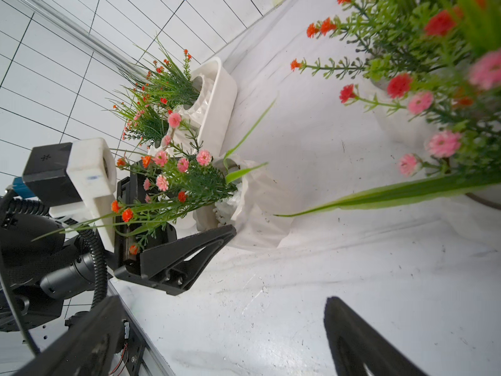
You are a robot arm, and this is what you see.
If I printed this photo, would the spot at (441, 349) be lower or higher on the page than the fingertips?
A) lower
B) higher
A)

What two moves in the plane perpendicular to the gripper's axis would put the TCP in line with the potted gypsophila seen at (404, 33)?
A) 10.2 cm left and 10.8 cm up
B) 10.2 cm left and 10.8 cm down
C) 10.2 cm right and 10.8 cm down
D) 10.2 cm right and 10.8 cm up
D)

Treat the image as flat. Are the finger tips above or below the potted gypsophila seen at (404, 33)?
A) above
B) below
B)

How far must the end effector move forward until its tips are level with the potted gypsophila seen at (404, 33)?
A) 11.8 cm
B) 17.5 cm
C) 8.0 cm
C)

